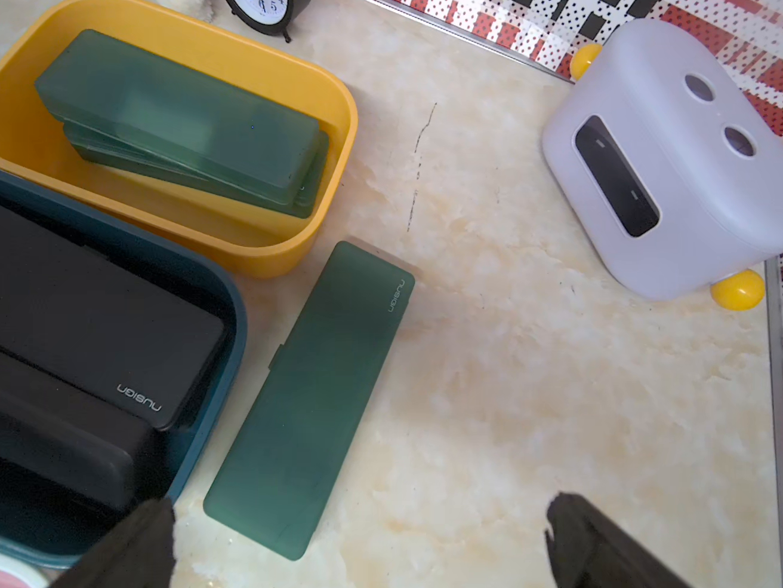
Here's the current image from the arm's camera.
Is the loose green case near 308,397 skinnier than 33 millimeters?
no
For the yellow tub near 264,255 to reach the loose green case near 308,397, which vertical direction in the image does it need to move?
down
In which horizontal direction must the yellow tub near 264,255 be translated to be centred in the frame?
right
